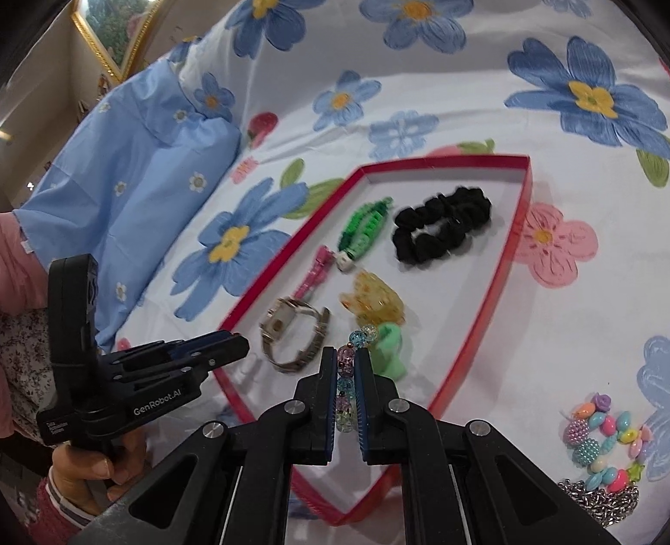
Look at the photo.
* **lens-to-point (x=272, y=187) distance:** 0.434 m
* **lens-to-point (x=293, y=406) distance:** 0.075 m
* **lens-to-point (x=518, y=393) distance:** 0.103 m
